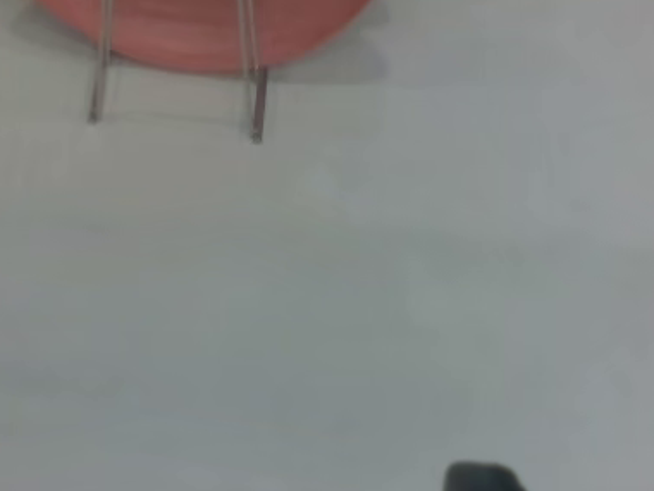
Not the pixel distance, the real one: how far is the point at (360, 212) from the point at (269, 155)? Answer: 57mm
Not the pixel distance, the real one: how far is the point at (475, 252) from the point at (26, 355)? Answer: 221mm
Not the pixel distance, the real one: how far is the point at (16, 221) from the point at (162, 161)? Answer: 80mm
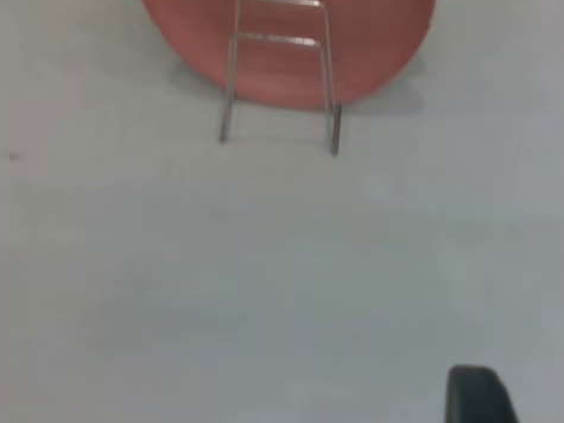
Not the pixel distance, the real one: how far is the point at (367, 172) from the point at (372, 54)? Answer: 87mm
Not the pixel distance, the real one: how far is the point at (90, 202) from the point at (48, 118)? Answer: 89mm
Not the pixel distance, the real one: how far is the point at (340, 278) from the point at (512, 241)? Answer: 127mm
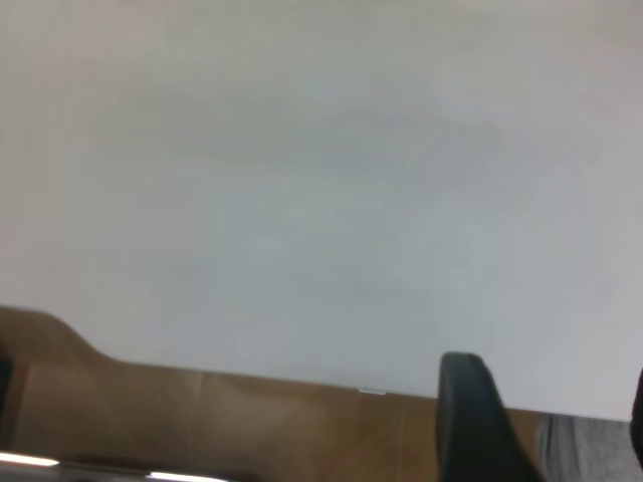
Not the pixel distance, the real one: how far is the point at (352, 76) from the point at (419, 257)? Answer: 139mm
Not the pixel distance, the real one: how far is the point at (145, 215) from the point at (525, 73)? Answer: 287mm
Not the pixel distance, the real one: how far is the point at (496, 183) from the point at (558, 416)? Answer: 163mm
